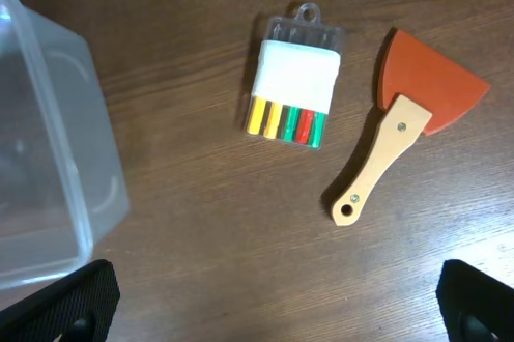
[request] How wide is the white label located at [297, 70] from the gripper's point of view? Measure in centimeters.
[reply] Best guess: 6.8 centimeters.
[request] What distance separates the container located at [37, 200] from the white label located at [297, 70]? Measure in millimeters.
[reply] Approximately 296 millimeters.
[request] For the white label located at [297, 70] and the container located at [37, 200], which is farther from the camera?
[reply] The container lies farther out.
